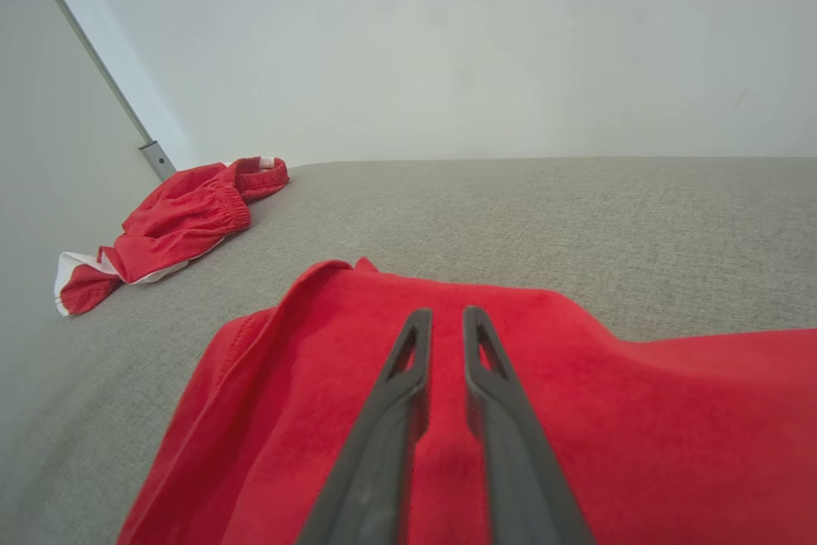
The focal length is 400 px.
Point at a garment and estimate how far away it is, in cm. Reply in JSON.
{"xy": [193, 211], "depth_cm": 36.4}
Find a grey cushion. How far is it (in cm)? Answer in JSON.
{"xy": [694, 246], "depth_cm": 20.8}
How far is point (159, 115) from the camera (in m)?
0.93
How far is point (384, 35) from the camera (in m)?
0.54
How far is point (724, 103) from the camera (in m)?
0.40
